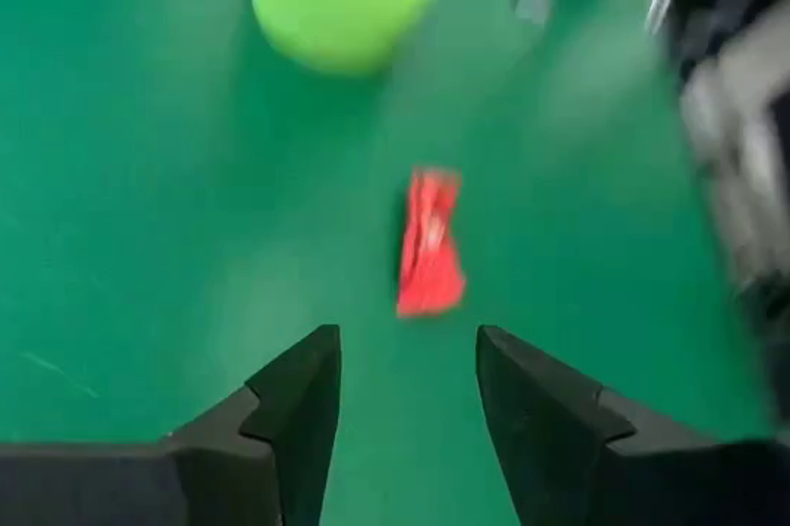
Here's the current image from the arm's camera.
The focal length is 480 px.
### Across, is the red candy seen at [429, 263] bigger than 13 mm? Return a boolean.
true

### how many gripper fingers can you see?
two fingers

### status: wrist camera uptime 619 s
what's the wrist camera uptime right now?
the wrist camera uptime is 619 s.

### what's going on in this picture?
a dark gripper is open above a green surface with a small red wrapped item on it, a bright lime green thing at the top edge and some blurry dark and pale stuff on the right.

